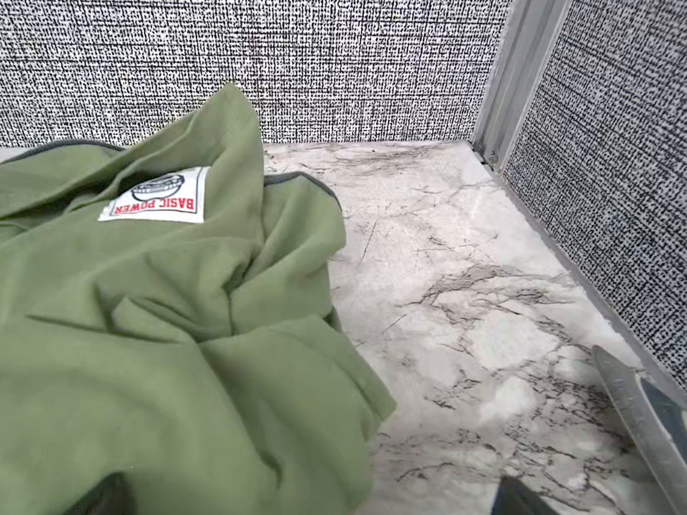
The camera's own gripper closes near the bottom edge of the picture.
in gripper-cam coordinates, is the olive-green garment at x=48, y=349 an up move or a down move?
Up.

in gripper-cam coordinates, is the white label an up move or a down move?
Up.

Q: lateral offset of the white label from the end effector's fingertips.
Left 5.8 cm.

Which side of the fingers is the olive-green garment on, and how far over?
Left 6.4 cm.

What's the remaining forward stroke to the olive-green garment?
Roughly 1.5 cm.

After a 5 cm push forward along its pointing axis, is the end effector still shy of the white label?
Yes.

